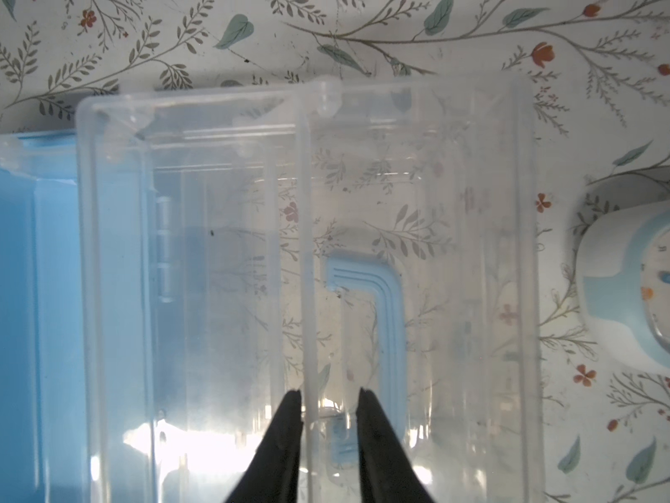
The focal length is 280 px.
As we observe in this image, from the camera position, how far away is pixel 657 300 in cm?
16.8

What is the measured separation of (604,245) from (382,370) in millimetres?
156

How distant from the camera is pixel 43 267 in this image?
0.205m

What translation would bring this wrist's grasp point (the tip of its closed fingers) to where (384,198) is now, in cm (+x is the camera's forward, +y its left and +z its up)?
(10.7, -3.8, 8.4)

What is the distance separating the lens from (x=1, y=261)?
185 mm

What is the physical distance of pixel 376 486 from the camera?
2.42 inches

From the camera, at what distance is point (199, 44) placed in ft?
0.682

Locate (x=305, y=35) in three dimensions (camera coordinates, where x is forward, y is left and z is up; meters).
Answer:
(0.204, 0.022, 0.149)

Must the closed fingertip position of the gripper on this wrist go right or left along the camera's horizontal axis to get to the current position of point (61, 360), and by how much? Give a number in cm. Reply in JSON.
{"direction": "left", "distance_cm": 20.1}

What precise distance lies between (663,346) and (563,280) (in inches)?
2.14

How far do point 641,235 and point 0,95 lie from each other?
0.455m

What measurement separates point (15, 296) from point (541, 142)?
0.381 meters

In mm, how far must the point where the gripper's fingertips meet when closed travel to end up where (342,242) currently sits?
122

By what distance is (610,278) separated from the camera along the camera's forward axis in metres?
0.167

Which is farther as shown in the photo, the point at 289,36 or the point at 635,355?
the point at 289,36

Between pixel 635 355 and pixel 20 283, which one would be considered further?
pixel 20 283

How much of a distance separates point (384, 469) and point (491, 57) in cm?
24.1

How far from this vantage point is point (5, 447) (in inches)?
7.49

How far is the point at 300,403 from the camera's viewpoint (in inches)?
3.47

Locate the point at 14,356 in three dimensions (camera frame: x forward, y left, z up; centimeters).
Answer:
(19.4, 22.3, -6.9)

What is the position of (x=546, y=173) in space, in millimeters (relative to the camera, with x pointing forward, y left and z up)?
(197, -147, 51)

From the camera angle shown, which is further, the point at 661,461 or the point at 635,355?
the point at 661,461

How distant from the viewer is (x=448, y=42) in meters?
0.199

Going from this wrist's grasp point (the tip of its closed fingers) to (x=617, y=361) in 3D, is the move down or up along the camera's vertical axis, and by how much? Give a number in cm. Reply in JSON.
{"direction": "down", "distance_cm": 2.2}

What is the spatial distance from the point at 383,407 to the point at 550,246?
0.512 ft
